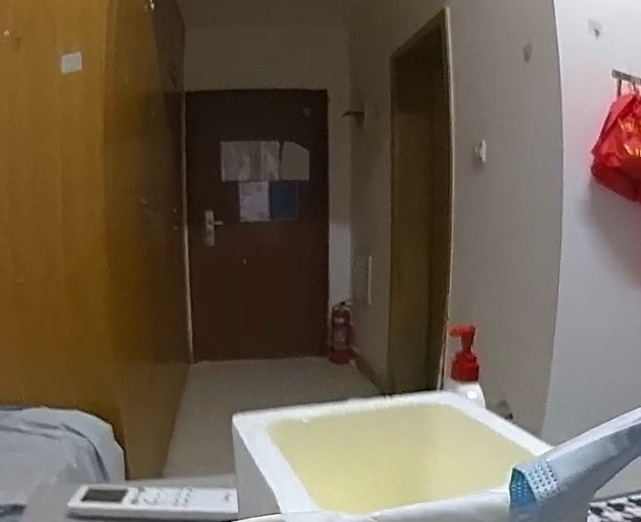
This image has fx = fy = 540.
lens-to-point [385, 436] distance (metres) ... 0.38
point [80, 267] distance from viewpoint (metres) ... 1.36
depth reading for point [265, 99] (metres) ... 3.93
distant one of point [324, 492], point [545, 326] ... point [545, 326]
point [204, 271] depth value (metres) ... 3.92
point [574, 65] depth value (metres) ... 1.45
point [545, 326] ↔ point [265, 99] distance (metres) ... 2.96
